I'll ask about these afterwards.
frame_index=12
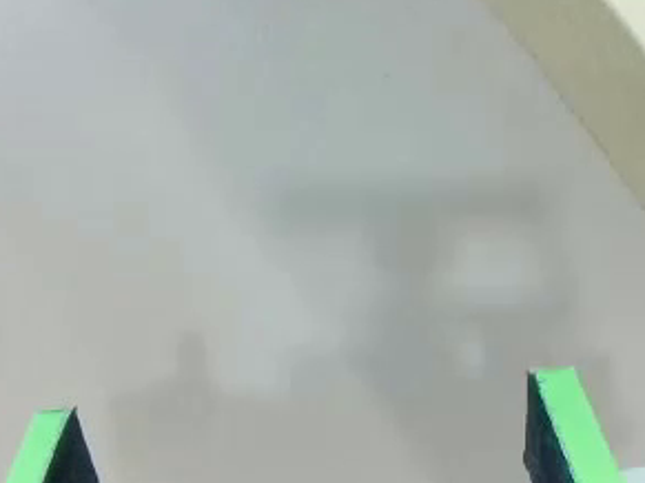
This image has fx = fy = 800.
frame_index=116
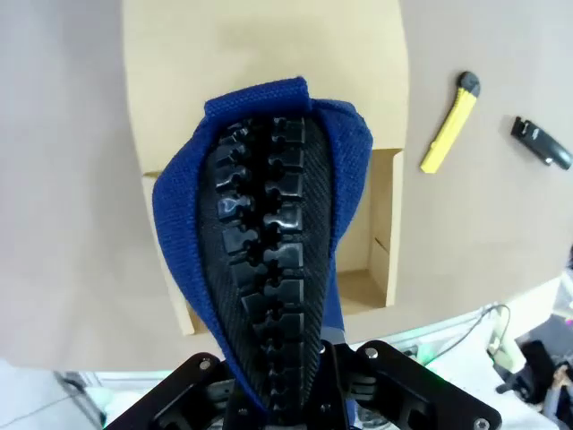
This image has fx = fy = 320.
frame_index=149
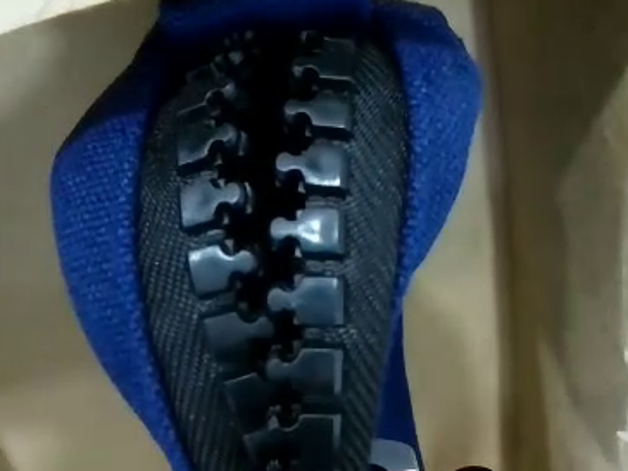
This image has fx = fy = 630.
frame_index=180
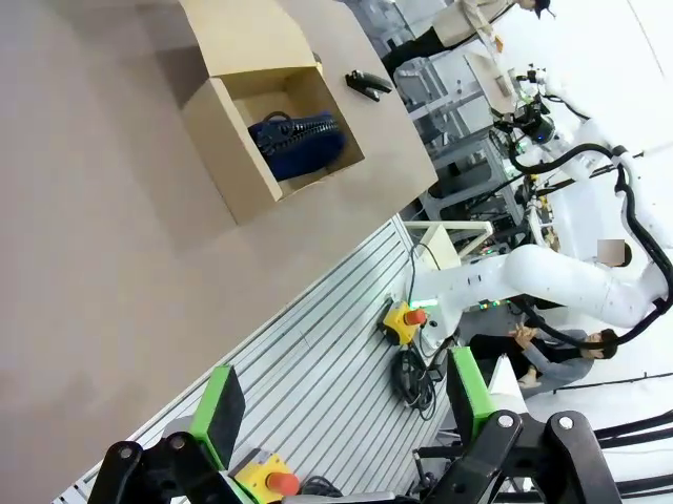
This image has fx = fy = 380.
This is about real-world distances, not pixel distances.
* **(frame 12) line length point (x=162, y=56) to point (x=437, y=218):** 10.4 centimeters
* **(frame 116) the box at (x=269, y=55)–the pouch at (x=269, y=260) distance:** 21.7 centimeters
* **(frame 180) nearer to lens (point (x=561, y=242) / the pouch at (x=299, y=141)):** The pouch at (x=299, y=141)
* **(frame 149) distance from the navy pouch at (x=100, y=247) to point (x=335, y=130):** 3.0 centimeters
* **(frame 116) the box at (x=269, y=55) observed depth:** 23.7 centimeters
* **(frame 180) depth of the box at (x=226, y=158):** 46.4 centimeters
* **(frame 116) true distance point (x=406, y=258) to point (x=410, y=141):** 16.4 centimeters
